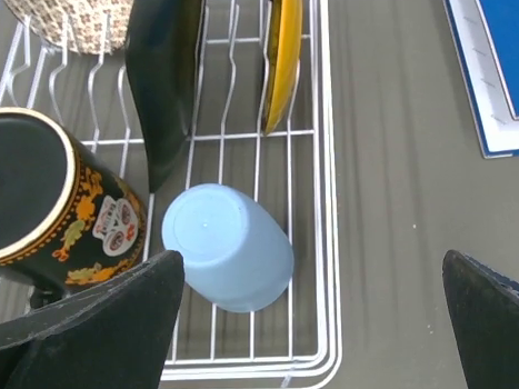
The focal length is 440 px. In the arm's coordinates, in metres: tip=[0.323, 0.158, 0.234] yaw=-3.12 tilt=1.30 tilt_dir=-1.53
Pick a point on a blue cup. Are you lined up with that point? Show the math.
Blue cup: pixel (229, 247)
Spot straight below the gripper: (334, 338)
Error right in the image ≈ -0.055 m
Error up in the image ≈ 0.035 m
Image right, in the arm's axes = (cos(yaw), sin(yaw)) = (cos(-3.12), sin(-3.12)) = (-1.000, -0.022)
Image up, in the arm's axes = (-sin(yaw), cos(yaw)) = (0.022, -1.000)
Move = error right × image right + error up × image up = -0.055 × (-1.000, -0.022) + 0.035 × (0.022, -1.000) = (0.056, -0.034) m
Target = tip + move = (0.323, 0.158) + (0.056, -0.034) = (0.379, 0.124) m
Distance to move = √(0.056² + (-0.034)²) = 0.066 m
Lined up (within 0.02 m)? 0.066 ≥ 0.02, so no
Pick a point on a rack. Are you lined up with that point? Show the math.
Rack: pixel (323, 263)
Spot straight below the gripper: (334, 338)
Error right in the image ≈ -0.008 m
Error up in the image ≈ 0.060 m
Image right, in the arm's axes = (cos(yaw), sin(yaw)) = (cos(-3.12), sin(-3.12)) = (-1.000, -0.022)
Image up, in the arm's axes = (-sin(yaw), cos(yaw)) = (0.022, -1.000)
Move = error right × image right + error up × image up = -0.008 × (-1.000, -0.022) + 0.060 × (0.022, -1.000) = (0.009, -0.060) m
Target = tip + move = (0.323, 0.158) + (0.009, -0.060) = (0.332, 0.098) m
Distance to move = √(0.009² + (-0.060)²) = 0.061 m
Lined up (within 0.02 m)? 0.061 ≥ 0.02, so no
